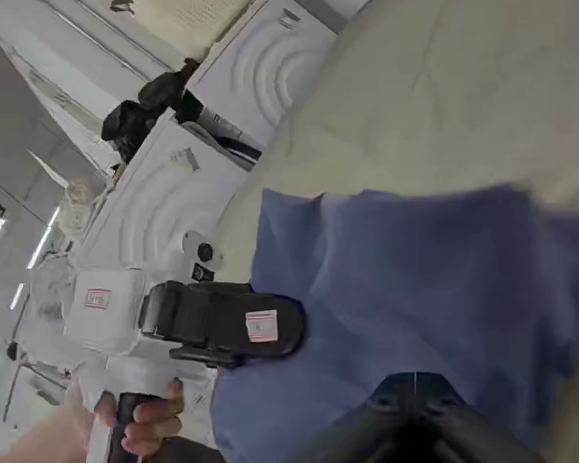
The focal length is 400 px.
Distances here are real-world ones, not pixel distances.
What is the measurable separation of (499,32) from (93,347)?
39.7 cm

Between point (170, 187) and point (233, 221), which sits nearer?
point (233, 221)

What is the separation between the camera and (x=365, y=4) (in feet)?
4.350

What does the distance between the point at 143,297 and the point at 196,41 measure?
1414mm

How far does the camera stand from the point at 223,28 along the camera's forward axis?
1431mm

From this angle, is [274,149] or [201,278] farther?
[274,149]

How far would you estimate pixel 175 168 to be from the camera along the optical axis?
1.238 meters

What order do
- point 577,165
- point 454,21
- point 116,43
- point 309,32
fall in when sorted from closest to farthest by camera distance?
point 577,165
point 454,21
point 309,32
point 116,43

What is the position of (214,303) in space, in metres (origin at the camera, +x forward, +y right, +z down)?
(0.242, -0.047, 0.043)

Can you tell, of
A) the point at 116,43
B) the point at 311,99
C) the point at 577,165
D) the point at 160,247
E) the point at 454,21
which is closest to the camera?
the point at 577,165

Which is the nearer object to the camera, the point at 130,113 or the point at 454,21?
the point at 454,21

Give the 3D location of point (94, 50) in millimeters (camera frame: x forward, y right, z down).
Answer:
(1965, -1151, -936)

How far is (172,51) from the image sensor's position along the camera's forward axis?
207.3 centimetres

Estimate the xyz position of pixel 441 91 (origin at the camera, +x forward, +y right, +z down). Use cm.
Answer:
(30.0, 12.1, -11.7)

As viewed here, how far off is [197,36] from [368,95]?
117.8 cm

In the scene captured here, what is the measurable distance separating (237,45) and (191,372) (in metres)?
1.263

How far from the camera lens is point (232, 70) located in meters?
1.302

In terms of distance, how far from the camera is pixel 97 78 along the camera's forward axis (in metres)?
1.983

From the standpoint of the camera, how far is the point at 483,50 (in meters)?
0.272

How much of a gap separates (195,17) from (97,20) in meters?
0.990

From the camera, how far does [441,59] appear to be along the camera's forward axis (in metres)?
0.339

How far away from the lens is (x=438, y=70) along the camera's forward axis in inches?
13.06

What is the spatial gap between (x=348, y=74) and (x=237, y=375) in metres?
0.615
